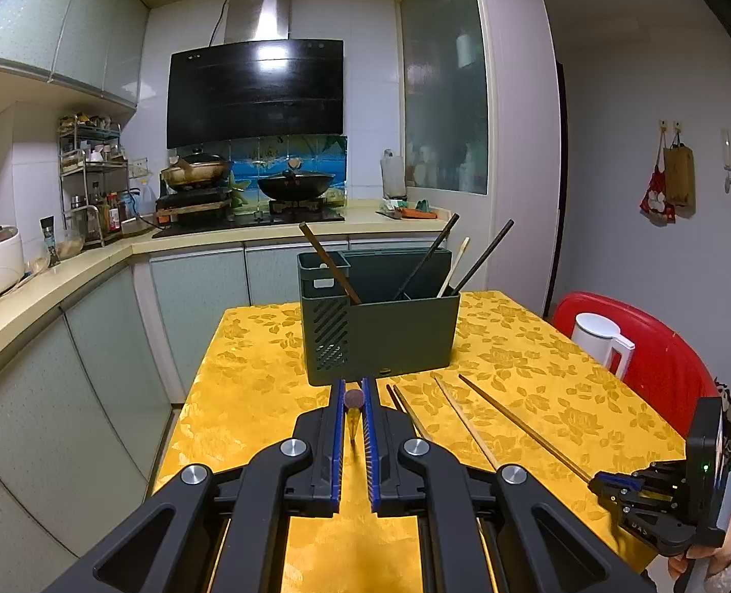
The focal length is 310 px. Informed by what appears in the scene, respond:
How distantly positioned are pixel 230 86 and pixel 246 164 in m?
0.423

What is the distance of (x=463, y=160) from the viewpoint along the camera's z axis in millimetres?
1029

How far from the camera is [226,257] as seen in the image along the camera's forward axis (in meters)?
1.003

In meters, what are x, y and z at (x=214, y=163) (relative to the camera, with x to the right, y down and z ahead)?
(-0.590, -0.534, 1.065)

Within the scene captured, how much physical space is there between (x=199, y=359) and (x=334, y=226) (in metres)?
0.741

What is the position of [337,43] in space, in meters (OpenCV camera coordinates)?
(-0.113, -1.231, 1.156)

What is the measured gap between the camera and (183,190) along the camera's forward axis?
3.511 feet

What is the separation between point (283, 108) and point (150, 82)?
0.799 meters

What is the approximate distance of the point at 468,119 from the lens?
935 millimetres

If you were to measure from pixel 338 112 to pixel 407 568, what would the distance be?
5.149ft

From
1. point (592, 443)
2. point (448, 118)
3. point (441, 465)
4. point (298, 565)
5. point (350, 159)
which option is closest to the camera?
point (441, 465)

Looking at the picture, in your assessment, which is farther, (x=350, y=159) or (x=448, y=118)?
(x=350, y=159)

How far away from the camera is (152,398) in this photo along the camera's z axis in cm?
97.4

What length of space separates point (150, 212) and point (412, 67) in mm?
1487

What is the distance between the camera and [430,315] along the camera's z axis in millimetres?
409

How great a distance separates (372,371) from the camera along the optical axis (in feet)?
1.378

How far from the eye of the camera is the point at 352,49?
129.5 cm

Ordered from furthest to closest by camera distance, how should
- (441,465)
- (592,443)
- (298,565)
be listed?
(592,443) > (298,565) > (441,465)

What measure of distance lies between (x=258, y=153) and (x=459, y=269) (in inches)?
43.30

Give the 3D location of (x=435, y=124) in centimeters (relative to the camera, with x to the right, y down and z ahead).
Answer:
(30.6, -73.4, 117.8)

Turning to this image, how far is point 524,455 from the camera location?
28.4 centimetres

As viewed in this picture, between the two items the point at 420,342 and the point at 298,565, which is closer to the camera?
the point at 298,565

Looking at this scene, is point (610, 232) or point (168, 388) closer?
point (168, 388)
